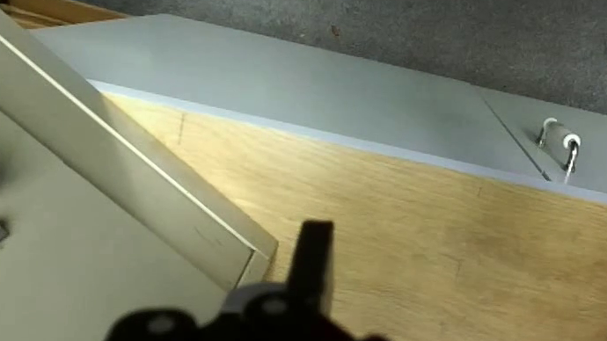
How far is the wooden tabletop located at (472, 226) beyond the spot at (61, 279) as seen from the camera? 187 millimetres farther.
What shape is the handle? A bar-like U shape
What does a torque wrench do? It tightens a bolt or nut to a chosen torque.
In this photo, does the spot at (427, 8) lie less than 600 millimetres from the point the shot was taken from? nope
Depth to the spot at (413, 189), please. Estimated at 509 millimetres.
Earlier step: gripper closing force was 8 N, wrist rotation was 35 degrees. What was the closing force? The gripper's closing force was 8 N.
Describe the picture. A dark gripper at the bottom edge reaches over a light wood surface, with a pale panelled piece on the left and a long grey panel with a small handle beyond.
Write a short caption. Looking down past a gripper at a wood surface and pale panels.
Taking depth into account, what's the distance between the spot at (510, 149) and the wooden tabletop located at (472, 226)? Approximately 230 millimetres.
